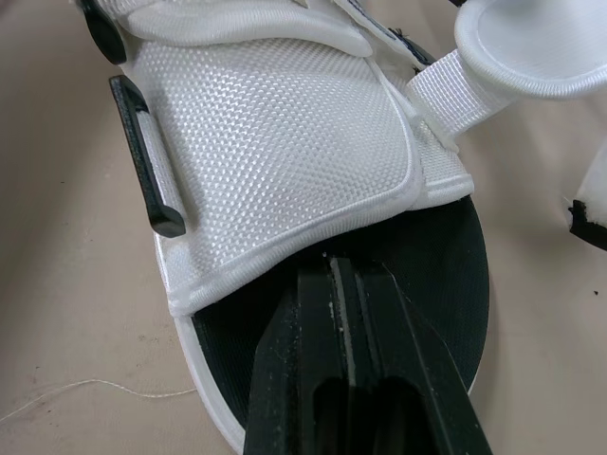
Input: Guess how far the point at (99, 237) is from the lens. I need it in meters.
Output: 0.125 m.
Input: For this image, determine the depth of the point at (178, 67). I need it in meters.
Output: 0.093 m.
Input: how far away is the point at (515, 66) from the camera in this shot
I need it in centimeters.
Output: 10.0 cm.
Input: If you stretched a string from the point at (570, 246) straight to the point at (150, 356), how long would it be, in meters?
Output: 0.170 m.
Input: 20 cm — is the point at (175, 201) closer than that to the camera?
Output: Yes.
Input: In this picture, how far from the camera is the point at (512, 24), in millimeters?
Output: 104 mm.
